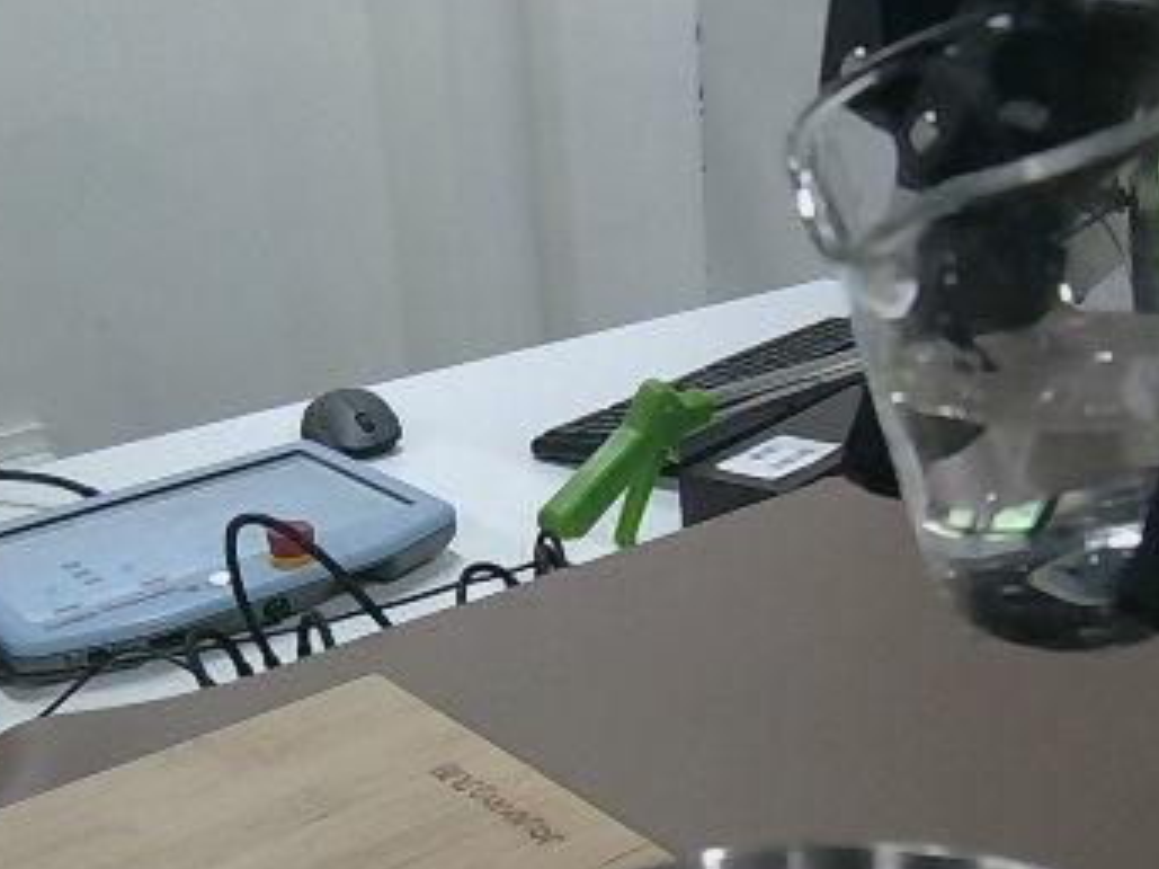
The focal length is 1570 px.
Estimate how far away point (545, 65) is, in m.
2.529
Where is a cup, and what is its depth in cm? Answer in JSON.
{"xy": [1025, 204], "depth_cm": 16.5}
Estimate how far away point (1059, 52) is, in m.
0.162
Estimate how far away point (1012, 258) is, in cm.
16.7
